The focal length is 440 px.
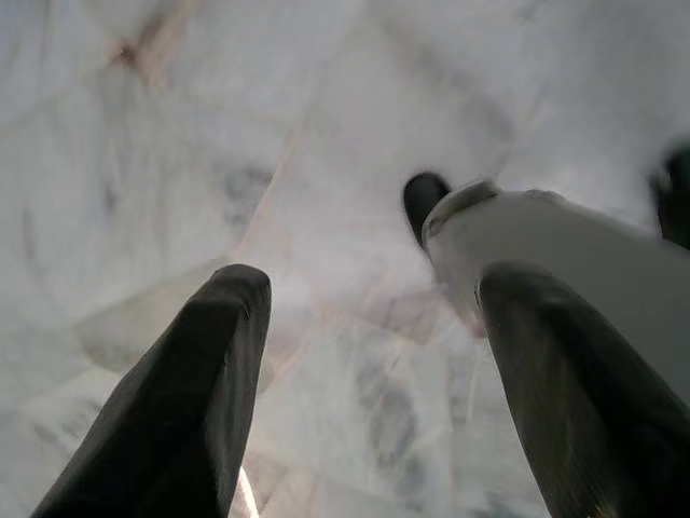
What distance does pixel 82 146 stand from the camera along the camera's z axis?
646 mm

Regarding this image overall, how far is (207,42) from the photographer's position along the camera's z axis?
58.8cm

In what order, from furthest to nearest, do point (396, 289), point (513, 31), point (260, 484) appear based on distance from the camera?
point (260, 484), point (396, 289), point (513, 31)

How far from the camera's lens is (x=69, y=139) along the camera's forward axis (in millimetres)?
646

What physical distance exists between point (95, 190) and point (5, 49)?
8.67 inches

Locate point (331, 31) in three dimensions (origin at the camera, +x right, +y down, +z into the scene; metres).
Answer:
(-0.027, -0.289, 0.571)

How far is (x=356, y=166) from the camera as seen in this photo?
0.613 metres

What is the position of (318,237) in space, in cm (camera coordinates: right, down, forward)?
(-4.9, -2.5, 64.3)

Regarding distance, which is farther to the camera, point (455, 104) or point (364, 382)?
point (364, 382)

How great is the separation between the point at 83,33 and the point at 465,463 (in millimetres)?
858

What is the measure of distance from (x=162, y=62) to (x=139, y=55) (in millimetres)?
33

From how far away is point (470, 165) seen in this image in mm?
598

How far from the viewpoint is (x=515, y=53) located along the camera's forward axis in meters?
0.556

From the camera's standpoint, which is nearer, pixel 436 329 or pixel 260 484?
pixel 436 329

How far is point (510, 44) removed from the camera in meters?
0.554

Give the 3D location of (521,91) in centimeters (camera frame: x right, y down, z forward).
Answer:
(21.8, -21.1, 56.7)

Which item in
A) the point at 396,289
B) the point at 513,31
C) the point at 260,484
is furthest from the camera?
the point at 260,484

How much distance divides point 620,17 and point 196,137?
566 millimetres

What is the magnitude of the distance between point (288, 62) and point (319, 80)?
0.158 ft

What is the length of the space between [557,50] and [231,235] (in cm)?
50.5

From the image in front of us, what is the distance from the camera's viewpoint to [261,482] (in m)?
0.780

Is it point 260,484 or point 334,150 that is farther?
point 260,484

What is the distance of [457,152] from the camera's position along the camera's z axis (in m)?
0.595
